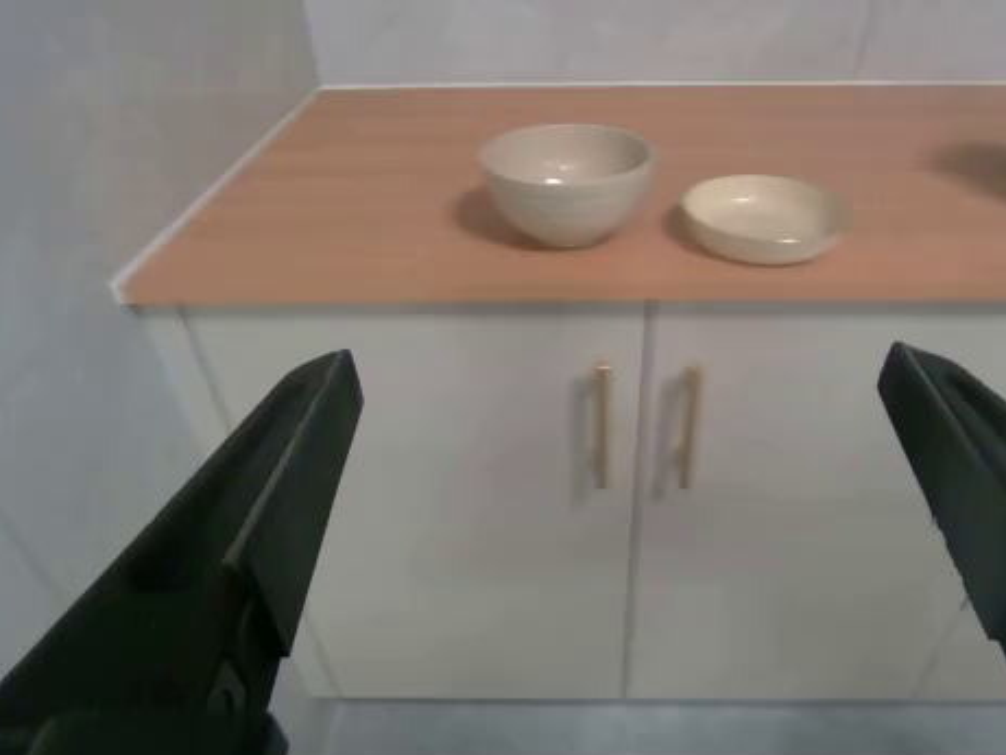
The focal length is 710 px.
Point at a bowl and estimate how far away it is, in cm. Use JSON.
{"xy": [570, 199], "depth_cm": 53.3}
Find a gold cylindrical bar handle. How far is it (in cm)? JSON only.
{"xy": [692, 369], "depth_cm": 61.5}
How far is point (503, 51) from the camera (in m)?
0.96
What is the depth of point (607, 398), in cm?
62.3
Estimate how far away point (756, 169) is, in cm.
73.8
